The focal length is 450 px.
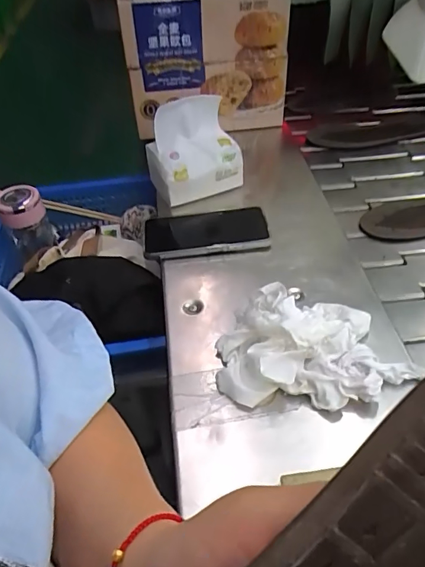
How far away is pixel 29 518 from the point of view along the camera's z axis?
0.702 ft

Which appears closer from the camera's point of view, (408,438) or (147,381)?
(408,438)

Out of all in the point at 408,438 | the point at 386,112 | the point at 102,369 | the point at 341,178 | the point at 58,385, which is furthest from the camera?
the point at 386,112

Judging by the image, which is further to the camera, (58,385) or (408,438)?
(58,385)

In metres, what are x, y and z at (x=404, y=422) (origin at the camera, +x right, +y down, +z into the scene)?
(0.048, 0.035, 0.111)

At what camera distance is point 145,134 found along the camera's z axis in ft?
2.544

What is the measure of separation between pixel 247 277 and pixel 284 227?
0.384 feet

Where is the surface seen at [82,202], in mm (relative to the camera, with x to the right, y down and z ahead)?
(-242, -152, 831)

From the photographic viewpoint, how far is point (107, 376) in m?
0.316

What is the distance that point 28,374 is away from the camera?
0.885ft

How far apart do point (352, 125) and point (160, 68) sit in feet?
1.385

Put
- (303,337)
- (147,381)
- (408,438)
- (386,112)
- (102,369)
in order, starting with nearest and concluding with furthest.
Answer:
(408,438) < (102,369) < (303,337) < (147,381) < (386,112)

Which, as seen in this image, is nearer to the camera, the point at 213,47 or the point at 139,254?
the point at 139,254

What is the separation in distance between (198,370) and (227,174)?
12.52 inches

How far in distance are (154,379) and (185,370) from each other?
195 mm

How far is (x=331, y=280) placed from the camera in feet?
1.791

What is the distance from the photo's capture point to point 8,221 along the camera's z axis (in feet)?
2.118

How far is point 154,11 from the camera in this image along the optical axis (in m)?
0.658

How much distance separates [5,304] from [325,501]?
0.246 metres

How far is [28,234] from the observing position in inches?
26.63

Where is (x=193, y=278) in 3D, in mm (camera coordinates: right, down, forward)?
(-24, -6, 559)

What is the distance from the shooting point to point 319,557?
12.2 cm

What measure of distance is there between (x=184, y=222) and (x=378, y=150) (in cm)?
45.2
